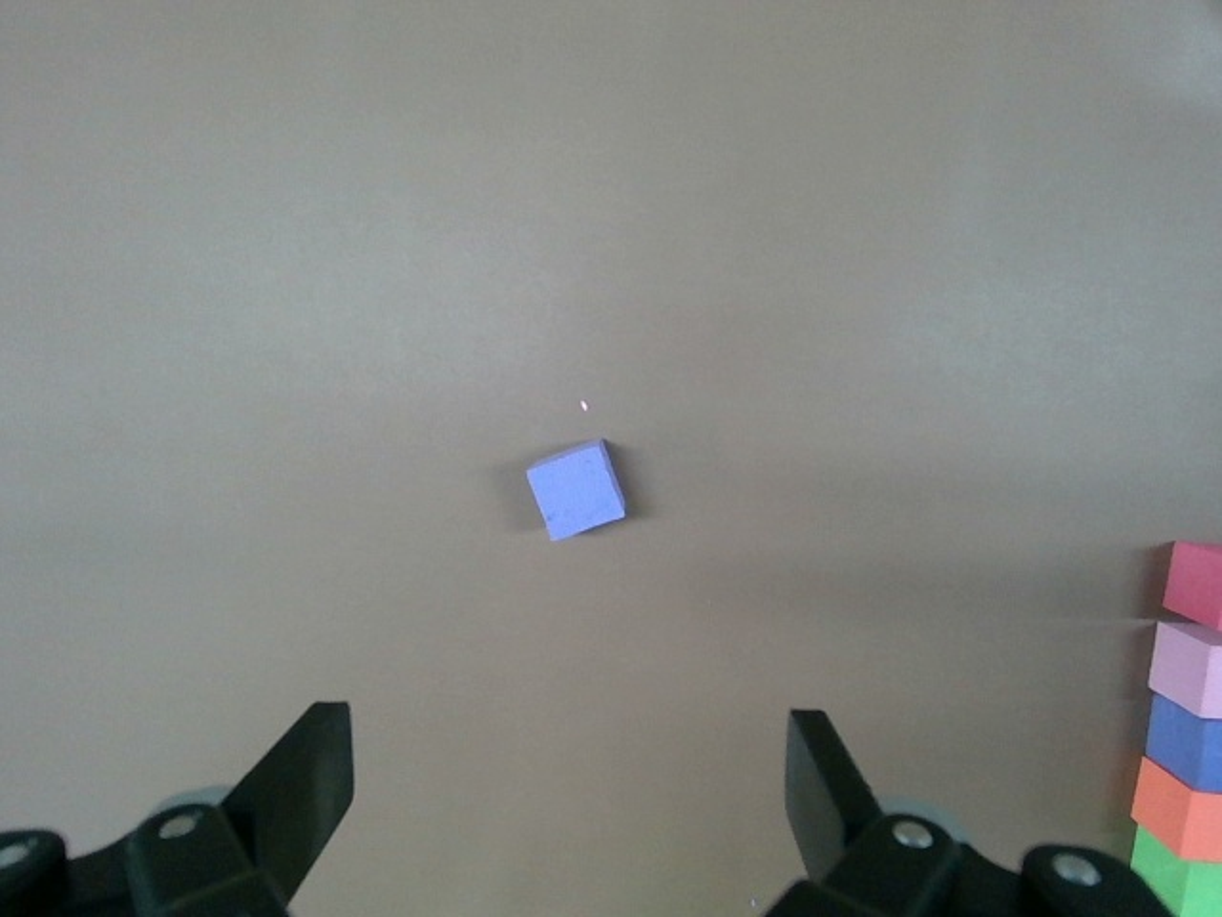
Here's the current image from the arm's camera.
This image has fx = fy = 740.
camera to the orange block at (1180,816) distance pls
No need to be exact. 60 centimeters.
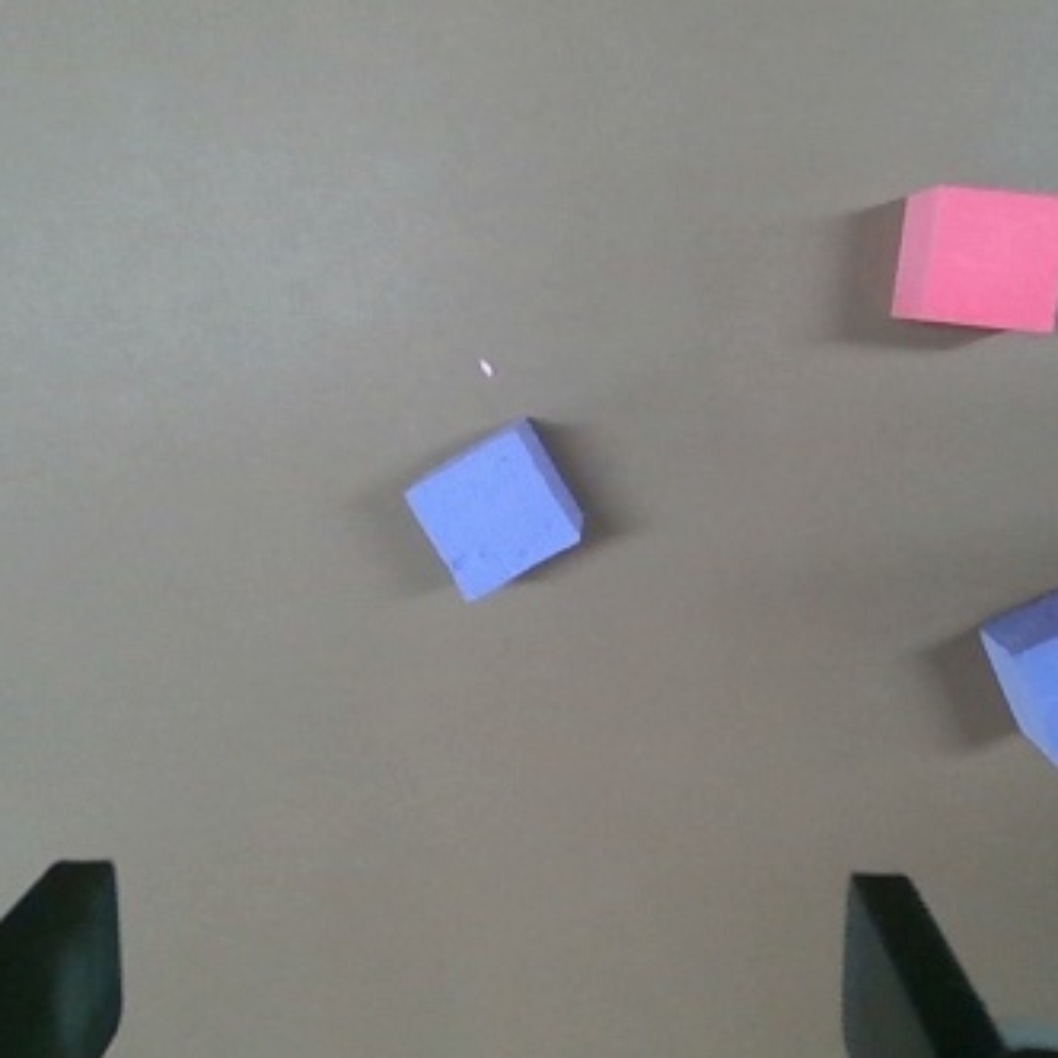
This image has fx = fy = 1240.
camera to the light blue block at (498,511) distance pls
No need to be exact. 57 centimeters.
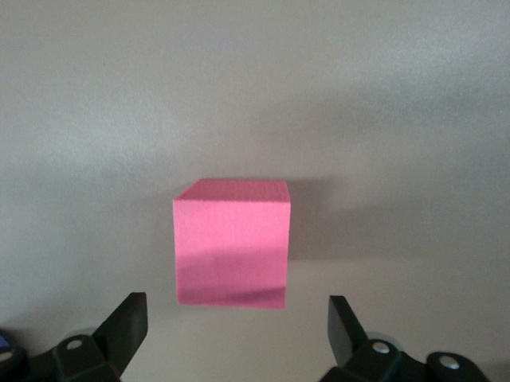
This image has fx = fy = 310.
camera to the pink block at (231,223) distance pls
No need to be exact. 15 centimeters.
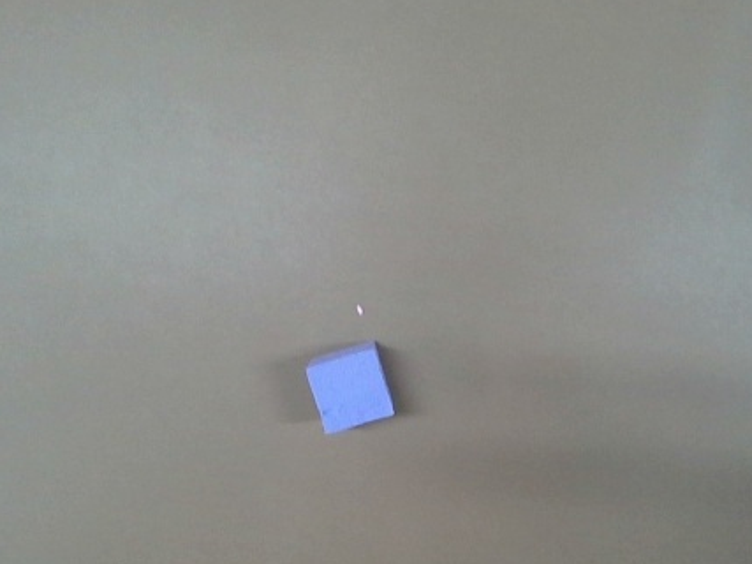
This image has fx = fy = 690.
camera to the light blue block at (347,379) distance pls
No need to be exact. 58 centimeters.
